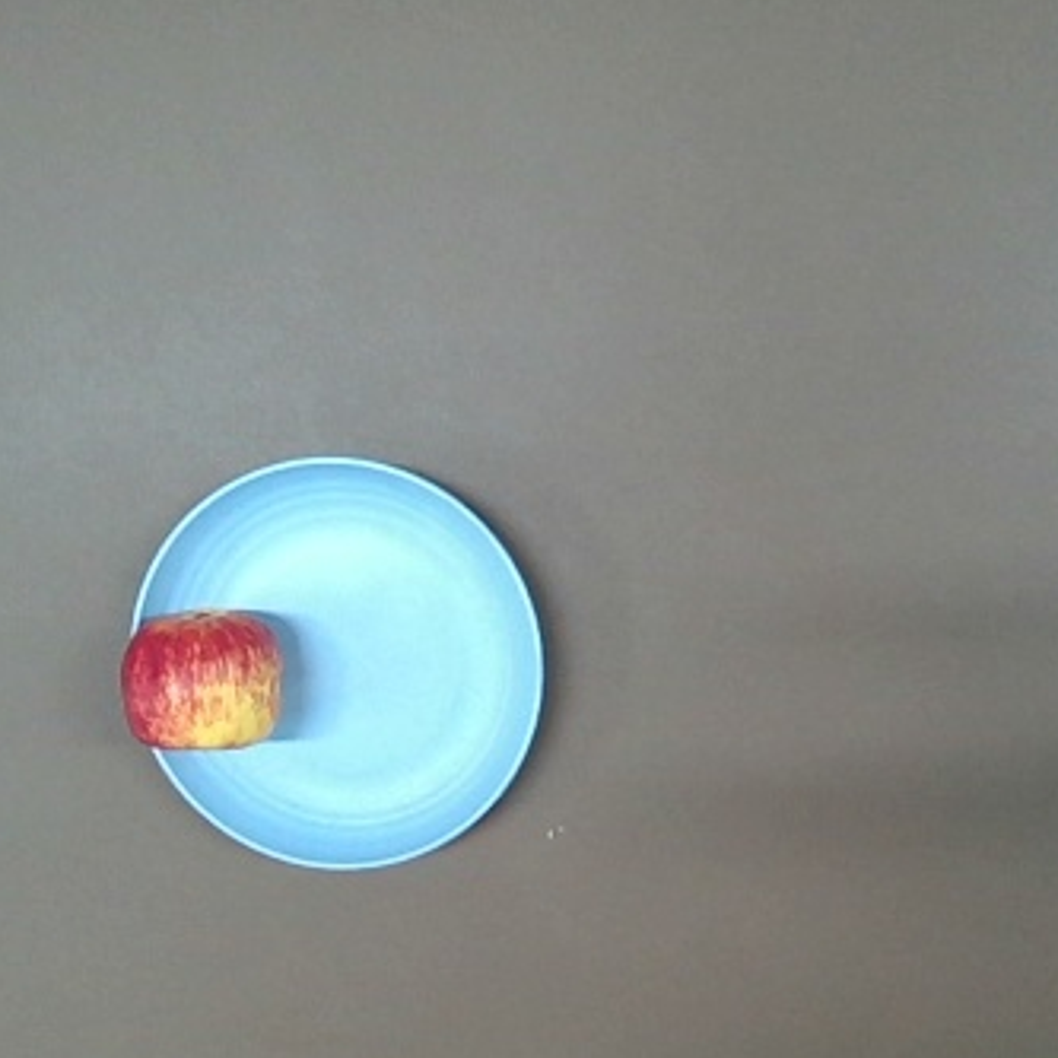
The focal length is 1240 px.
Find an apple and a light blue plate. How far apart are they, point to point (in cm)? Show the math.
Apple: at (198, 671), depth ≈ 54.7 cm
Light blue plate: at (389, 592), depth ≈ 60.4 cm
Difference in the image plane ≈ 8.5 cm
Depth difference = 60.4 - 54.7 = 5.7 cm
Distance = sqrt(difference in the image plane^2 + depth difference^2) = sqrt(8.5^2 + 5.7^2) = 10.2 cm
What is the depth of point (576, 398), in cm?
58.9
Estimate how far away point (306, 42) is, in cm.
56.6
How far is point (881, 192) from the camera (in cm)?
56.8
